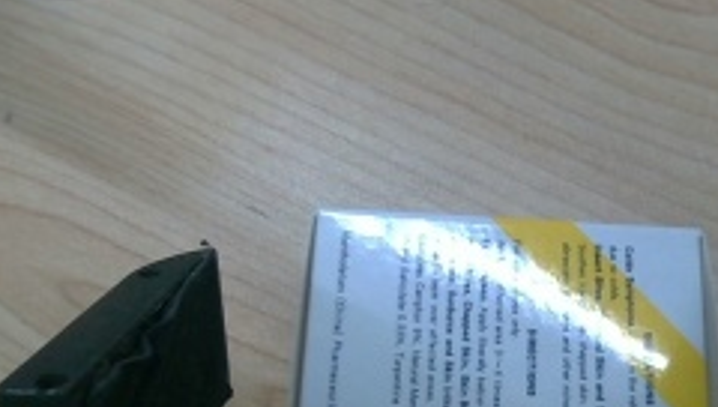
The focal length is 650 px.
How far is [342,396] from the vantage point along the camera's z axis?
89 mm

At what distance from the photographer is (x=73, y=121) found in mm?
157

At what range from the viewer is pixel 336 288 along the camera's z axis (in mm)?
94

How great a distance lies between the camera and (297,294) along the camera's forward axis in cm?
14.1

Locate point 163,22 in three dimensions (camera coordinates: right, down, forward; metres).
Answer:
(-0.046, -0.043, 0.163)

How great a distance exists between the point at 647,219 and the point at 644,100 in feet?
0.10

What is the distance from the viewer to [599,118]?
0.15 meters

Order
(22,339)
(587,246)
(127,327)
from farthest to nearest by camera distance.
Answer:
(22,339), (587,246), (127,327)

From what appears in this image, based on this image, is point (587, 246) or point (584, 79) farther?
point (584, 79)

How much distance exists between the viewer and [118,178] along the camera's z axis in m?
0.15

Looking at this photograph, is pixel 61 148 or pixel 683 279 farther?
pixel 61 148

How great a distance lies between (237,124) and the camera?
0.15 m

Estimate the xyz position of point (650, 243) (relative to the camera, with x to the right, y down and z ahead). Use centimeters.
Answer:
(4.3, 0.6, 9.2)

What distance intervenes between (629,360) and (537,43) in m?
0.09

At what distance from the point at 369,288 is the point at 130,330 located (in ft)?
0.11

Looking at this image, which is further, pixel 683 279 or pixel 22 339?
pixel 22 339

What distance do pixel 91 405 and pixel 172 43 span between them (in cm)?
11.5

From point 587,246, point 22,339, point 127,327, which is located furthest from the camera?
point 22,339

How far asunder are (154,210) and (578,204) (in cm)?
9.5

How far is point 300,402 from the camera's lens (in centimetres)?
9.0

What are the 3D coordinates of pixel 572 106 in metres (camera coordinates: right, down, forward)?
(0.051, -0.023, 0.151)

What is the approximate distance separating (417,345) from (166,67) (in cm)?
10.1

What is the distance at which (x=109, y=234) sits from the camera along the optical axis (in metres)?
0.15
